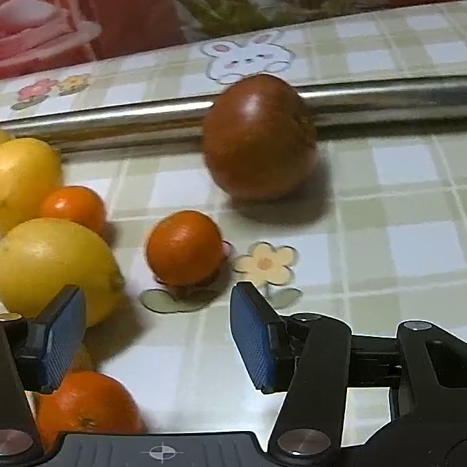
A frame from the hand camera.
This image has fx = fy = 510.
(1) Estimate the camera's range to the small orange seen at (185, 248).
[a] 48 centimeters
[b] 23 centimeters
[c] 100 centimeters
[d] 11 centimeters
Solution: b
(2) Before the grasp: does the small orange seen at (185, 248) fit within a 7 centimeters grip aperture?
[a] No
[b] Yes
Solution: b
